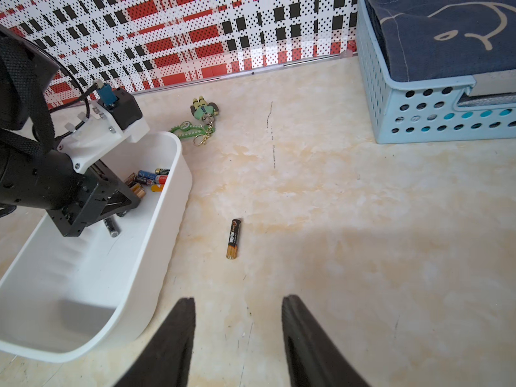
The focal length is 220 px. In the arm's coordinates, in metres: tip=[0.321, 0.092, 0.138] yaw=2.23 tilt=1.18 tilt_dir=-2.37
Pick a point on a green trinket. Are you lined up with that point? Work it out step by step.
Green trinket: at (203, 113)
Going straight down, the gripper lands at: (272, 351)
Error right in the image ~ -0.089 m
Error up in the image ~ 0.334 m
Image right, in the arm's axes = (cos(yaw), sin(yaw)) = (cos(2.23), sin(2.23)) = (-0.612, 0.790)
Image up, in the arm's axes = (-sin(yaw), cos(yaw)) = (-0.790, -0.612)
Move = error right * image right + error up * image up = -0.089 * (-0.612, 0.790) + 0.334 * (-0.790, -0.612) = (-0.209, -0.275) m
Goal = tip + move = (0.321, 0.092) + (-0.209, -0.275) = (0.112, -0.183) m
Length of the move = sqrt((-0.209)**2 + (-0.275)**2) = 0.345 m
Lined up (within 0.02 m)? 0.345 >= 0.02, so no
